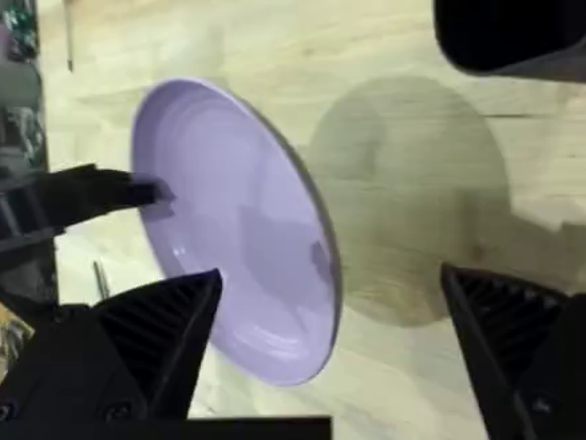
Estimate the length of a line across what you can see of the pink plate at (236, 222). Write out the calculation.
Physical size ≈ 17.0 cm
Opposite edges: (147, 96), (328, 357)
Size in pixels = √((328 − 147)² + (357 − 96)²) = 318 px
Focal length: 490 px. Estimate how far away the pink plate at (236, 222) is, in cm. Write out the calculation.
Distance = focal length × physical size / size in pixels = 490 × 17.0 / 318 = 26.2 cm
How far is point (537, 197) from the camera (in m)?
0.282
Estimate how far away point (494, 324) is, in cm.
15.2
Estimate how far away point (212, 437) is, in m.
0.103
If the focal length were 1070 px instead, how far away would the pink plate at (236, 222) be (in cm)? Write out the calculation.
Distance = focal length × physical size / size in pixels = 1070 × 17.0 / 318 = 57.2 cm
